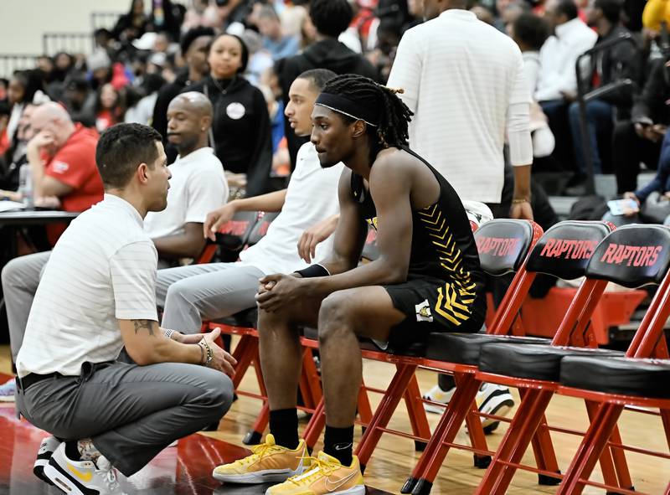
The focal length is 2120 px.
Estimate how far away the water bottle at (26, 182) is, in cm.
1360.5
